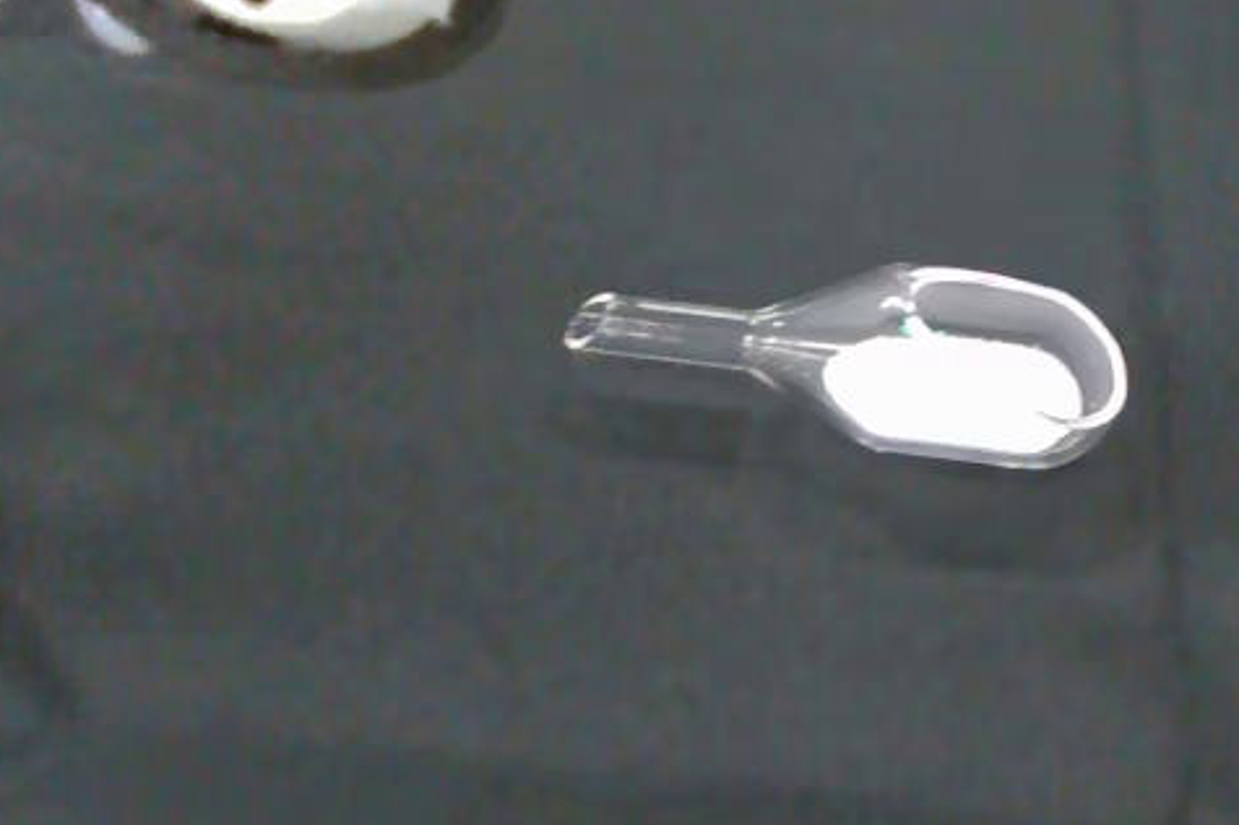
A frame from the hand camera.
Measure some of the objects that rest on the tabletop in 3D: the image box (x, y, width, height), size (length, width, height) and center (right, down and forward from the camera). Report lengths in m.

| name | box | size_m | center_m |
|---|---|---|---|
| clear glass weighing scoop | [565, 265, 562, 203] | [0.106, 0.030, 0.021] | [0.042, -0.011, 0.305] |

